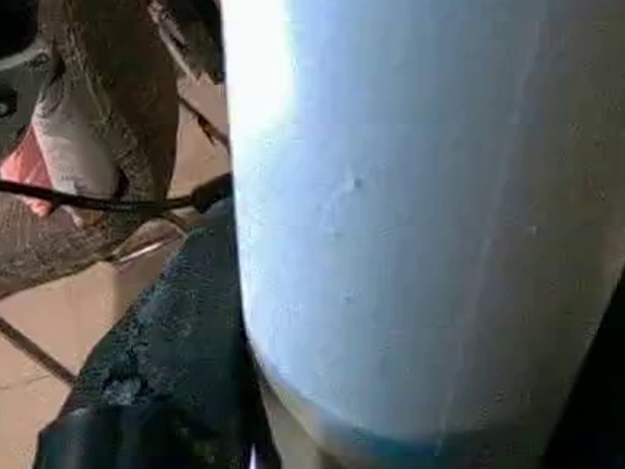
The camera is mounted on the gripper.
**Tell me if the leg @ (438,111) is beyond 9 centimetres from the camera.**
nope

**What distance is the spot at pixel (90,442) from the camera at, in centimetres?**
6.1 centimetres

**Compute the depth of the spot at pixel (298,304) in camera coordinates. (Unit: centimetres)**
6.2 centimetres

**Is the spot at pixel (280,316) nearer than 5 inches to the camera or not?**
yep

